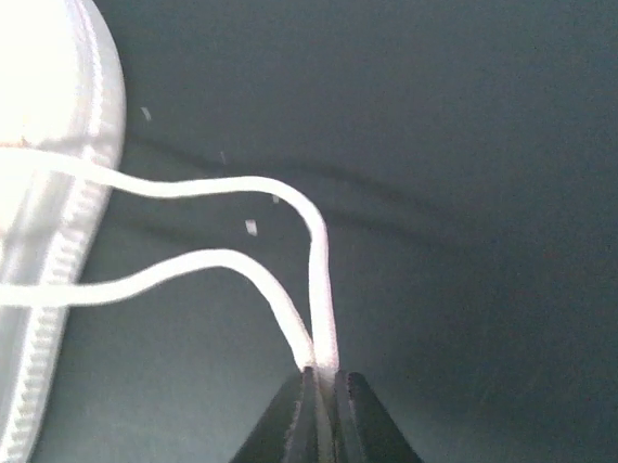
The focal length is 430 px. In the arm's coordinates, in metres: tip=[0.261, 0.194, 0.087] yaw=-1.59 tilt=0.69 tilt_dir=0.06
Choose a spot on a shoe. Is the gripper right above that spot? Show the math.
Shoe: at (47, 74)
Spot straight below the gripper: (337, 372)
Offset right in the picture ≈ -0.118 m
Offset up in the picture ≈ 0.121 m
Picture right, in the arm's axes = (cos(yaw), sin(yaw)) = (cos(-1.59), sin(-1.59)) = (-0.019, -1.000)
Picture up, in the arm's axes = (-sin(yaw), cos(yaw)) = (1.000, -0.019)
Move = offset right · picture right + offset up · picture up = -0.118 · (-0.019, -1.000) + 0.121 · (1.000, -0.019) = (0.123, 0.116) m
Goal = tip + move = (0.261, 0.194) + (0.123, 0.116) = (0.384, 0.310) m
Distance to move = √(0.123² + 0.116²) = 0.169 m
Lined up (within 0.02 m)? 0.169 ≥ 0.02, so no
